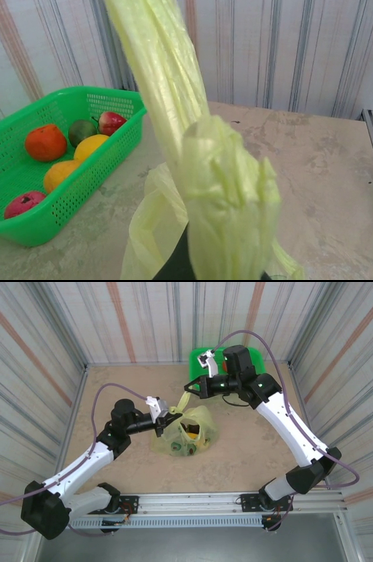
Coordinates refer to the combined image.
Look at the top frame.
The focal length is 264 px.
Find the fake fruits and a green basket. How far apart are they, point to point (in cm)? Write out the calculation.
Fake fruits: pixel (46, 142), depth ≈ 52.5 cm
Green basket: pixel (108, 156), depth ≈ 48.1 cm
Offset in the image plane ≈ 14.4 cm
Depth offset = 52.5 - 48.1 = 4.4 cm
Straight-line distance = √(offset in the image plane² + depth offset²) = √(14.4² + 4.4²) = 15.1 cm
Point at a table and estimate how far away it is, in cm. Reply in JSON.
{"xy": [317, 166], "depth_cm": 51.8}
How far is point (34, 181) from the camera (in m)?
0.509
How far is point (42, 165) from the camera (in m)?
0.548
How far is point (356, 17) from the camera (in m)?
0.591
